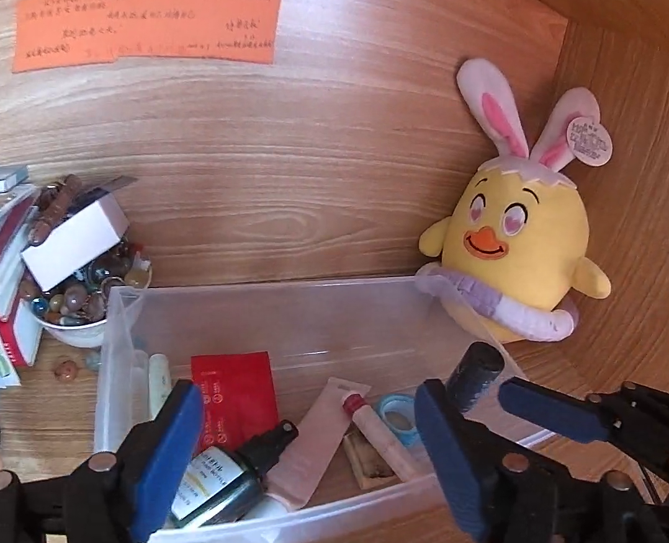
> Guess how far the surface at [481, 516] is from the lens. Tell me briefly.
6.3 cm.
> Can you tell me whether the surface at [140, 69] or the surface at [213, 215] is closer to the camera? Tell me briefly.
The surface at [140, 69], it seems.
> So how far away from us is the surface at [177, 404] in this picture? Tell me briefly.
It's 9.7 cm away.
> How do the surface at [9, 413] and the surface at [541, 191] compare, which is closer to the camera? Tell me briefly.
the surface at [9, 413]
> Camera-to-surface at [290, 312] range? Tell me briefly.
It's 27.4 cm away.
